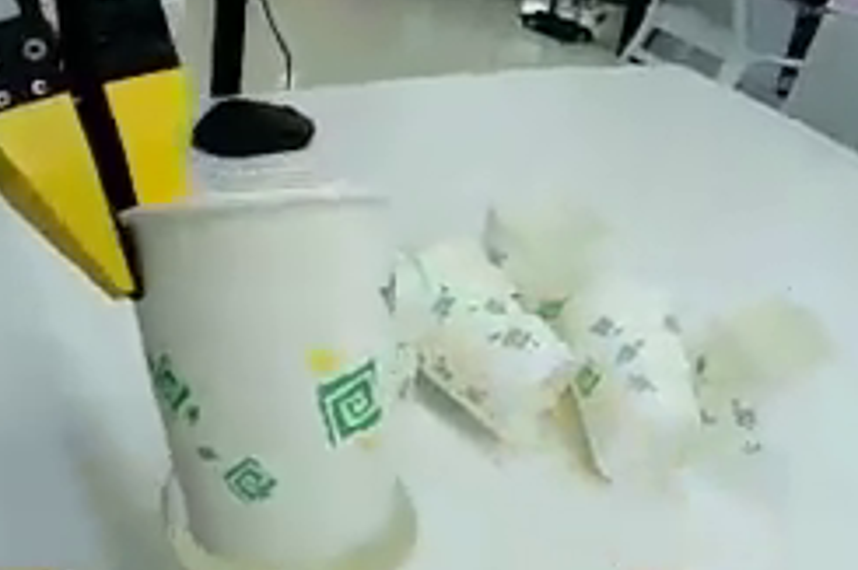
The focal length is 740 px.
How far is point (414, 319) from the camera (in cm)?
33.5
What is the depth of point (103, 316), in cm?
39.6
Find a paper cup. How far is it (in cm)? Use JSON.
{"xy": [264, 323], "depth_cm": 15.4}
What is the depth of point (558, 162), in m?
0.68
